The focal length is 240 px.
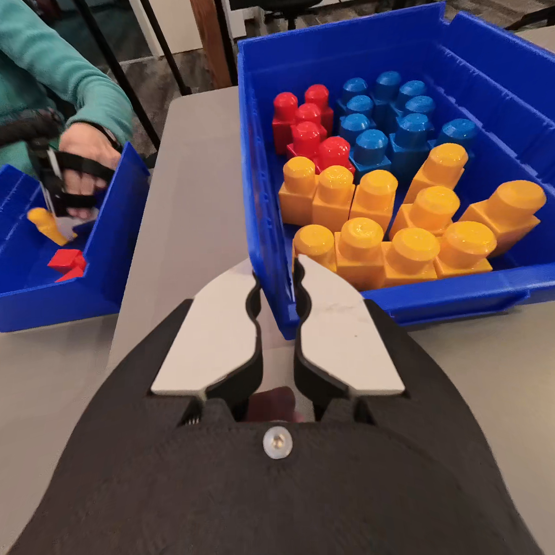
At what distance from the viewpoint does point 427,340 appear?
0.562 ft

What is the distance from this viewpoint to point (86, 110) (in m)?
0.39

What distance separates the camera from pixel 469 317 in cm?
17.5

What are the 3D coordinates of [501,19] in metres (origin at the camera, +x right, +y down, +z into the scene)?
(2.360, -2.714, 2.474)

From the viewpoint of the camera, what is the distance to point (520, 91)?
0.579 feet

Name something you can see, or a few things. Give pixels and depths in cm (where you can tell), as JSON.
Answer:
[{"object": "blue bin", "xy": [395, 303], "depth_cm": 12.4}, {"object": "mega blocks", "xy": [377, 195], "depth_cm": 17.2}, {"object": "full bin", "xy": [266, 207]}]

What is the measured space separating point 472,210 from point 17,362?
0.54 metres

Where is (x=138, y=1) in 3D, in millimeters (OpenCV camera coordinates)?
(-1511, -2994, 2593)

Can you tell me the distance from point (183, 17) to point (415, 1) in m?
2.95

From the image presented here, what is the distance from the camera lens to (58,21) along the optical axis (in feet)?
13.96

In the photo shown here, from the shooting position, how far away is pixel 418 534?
0.04m

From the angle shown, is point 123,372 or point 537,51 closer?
point 123,372

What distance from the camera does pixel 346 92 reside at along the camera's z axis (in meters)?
0.26

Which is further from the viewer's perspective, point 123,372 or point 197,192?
point 197,192

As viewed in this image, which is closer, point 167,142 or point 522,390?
point 522,390

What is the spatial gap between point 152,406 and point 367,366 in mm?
58

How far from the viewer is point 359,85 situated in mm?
256

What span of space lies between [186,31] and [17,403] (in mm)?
4048
